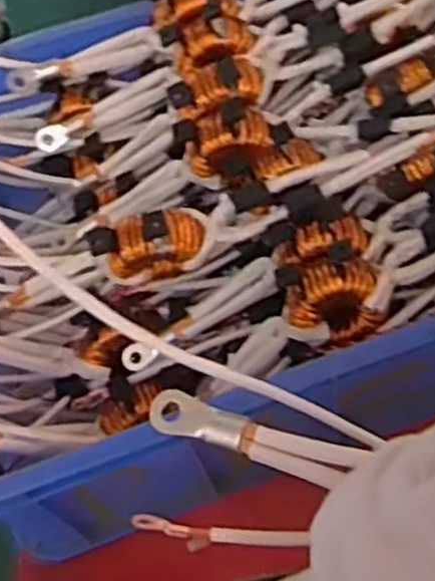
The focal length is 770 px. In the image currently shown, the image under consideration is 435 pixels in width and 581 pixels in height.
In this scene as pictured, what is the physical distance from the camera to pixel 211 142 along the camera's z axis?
2.154 ft

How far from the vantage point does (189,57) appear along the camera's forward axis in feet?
2.332

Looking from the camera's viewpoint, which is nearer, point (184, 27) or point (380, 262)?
point (380, 262)

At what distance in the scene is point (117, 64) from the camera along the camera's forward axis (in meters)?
0.762

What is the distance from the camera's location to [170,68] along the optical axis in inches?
29.08

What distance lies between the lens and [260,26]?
74.1 centimetres

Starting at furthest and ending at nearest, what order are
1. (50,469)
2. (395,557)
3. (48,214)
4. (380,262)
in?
(48,214) > (380,262) > (50,469) > (395,557)

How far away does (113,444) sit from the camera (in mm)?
545

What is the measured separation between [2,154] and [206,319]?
0.941ft

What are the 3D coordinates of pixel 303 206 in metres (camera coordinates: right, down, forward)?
(0.068, -0.066, 0.605)

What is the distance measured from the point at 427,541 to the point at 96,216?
521 mm

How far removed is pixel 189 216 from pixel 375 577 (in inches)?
15.50

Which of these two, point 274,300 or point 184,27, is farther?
point 184,27

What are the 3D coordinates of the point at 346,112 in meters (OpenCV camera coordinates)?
(0.117, -0.160, 0.695)

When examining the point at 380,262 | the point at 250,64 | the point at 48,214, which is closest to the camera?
the point at 380,262

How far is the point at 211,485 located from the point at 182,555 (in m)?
0.069

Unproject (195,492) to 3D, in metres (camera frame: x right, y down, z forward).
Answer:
(-0.019, 0.182, 0.691)

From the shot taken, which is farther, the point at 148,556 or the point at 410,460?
the point at 148,556

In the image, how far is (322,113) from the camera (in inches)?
28.29

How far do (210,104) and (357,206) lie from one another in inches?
6.02

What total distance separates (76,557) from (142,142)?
376mm

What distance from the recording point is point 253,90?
2.210 ft

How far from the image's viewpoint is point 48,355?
663 millimetres
